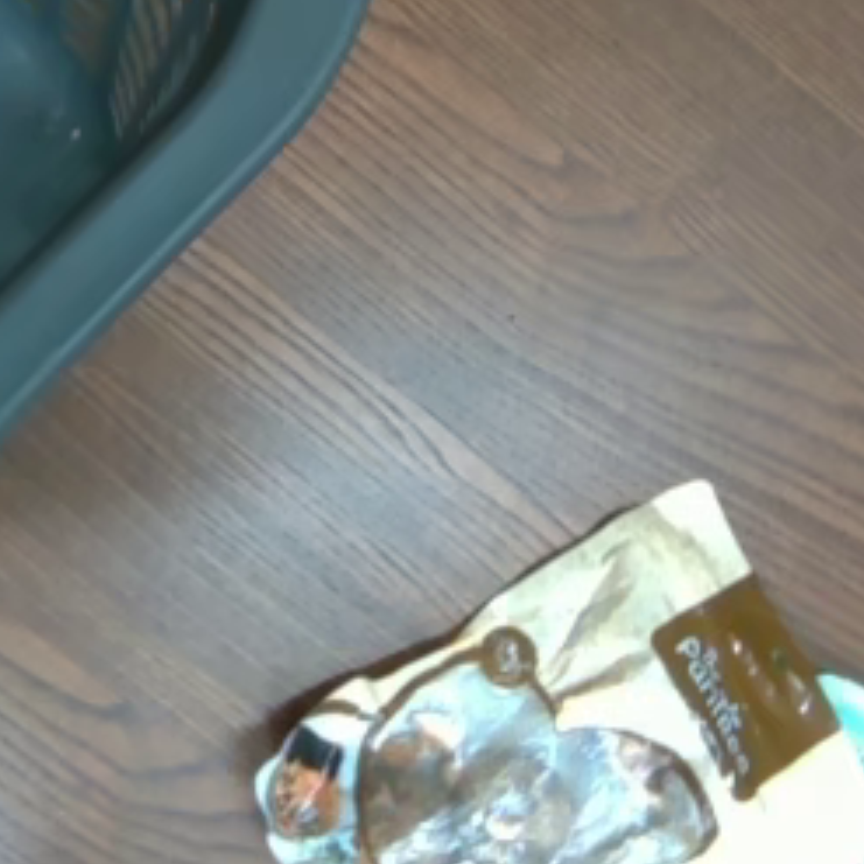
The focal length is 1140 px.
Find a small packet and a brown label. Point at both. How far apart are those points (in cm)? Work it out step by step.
Small packet: pixel (599, 760), depth ≈ 44.1 cm
Brown label: pixel (739, 669), depth ≈ 45.4 cm
Offset in the image plane ≈ 6.8 cm
Depth offset = 45.4 − 44.1 = 1.3 cm
Straight-line distance = √(offset in the image plane² + depth offset²) = √(6.8² + 1.3²) = 6.9 cm
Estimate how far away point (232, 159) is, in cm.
17.9
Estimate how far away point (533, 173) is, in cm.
47.3
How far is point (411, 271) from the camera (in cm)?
46.5
